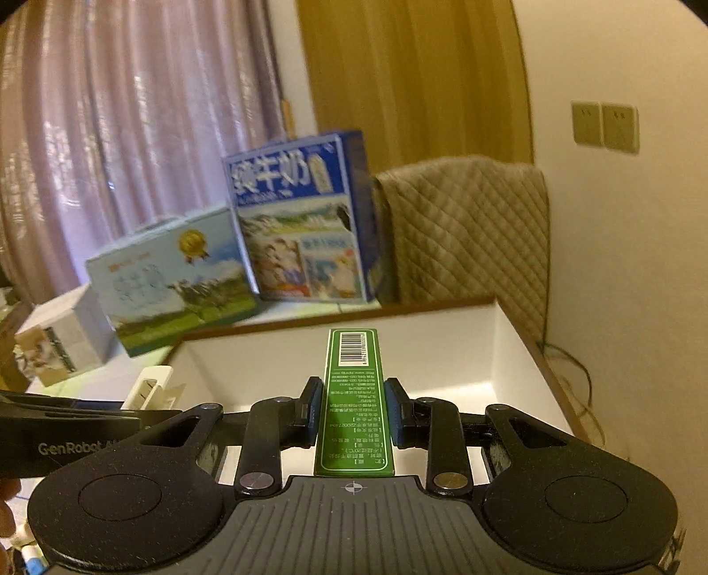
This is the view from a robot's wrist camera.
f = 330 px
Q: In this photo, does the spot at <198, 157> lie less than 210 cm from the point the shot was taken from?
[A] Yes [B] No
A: [A] Yes
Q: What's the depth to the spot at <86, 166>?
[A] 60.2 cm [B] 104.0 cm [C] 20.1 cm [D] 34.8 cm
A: [B] 104.0 cm
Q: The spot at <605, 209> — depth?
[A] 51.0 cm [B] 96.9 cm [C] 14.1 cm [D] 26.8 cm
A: [A] 51.0 cm
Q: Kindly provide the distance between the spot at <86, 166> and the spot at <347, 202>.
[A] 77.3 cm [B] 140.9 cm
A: [B] 140.9 cm
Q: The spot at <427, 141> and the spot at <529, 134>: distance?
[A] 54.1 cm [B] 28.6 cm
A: [B] 28.6 cm
